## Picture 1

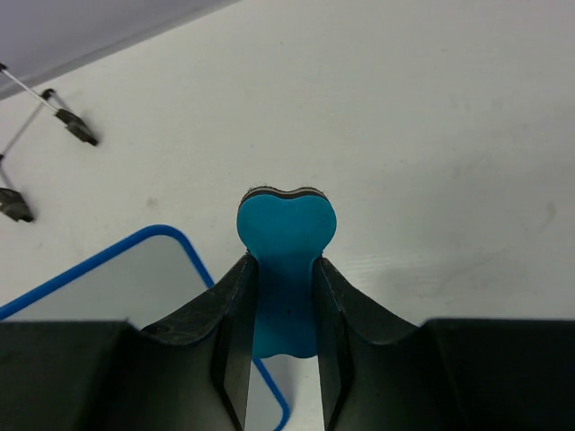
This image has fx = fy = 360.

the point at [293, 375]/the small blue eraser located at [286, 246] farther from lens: the point at [293, 375]
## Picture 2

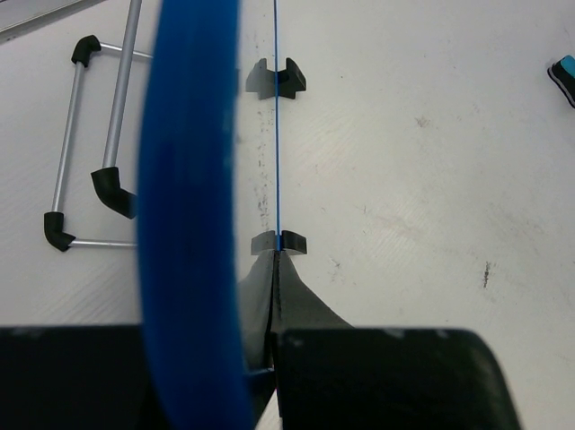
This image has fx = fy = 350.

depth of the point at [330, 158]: 321 mm
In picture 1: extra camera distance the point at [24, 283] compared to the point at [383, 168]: 147 mm
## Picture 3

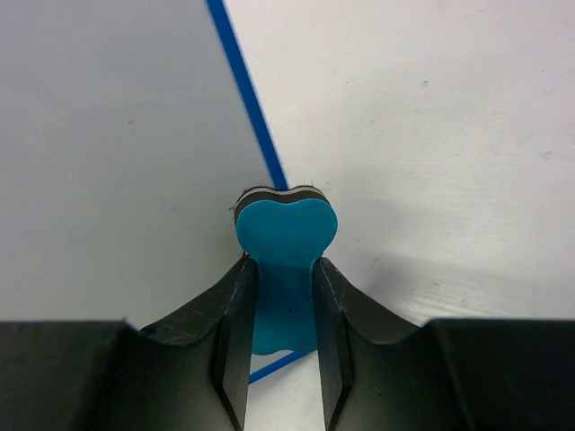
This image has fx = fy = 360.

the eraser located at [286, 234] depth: 134 mm
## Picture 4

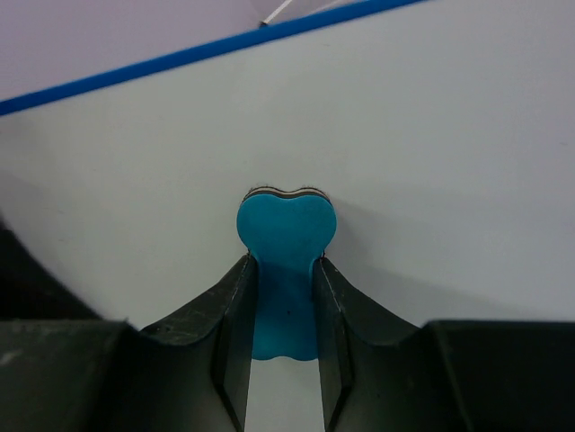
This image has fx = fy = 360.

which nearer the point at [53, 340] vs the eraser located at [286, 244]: the point at [53, 340]
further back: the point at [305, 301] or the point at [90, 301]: the point at [90, 301]
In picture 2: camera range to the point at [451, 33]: 440 mm
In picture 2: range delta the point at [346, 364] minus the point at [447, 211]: -325 mm
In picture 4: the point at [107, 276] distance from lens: 170 mm
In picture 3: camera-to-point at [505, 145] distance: 181 mm
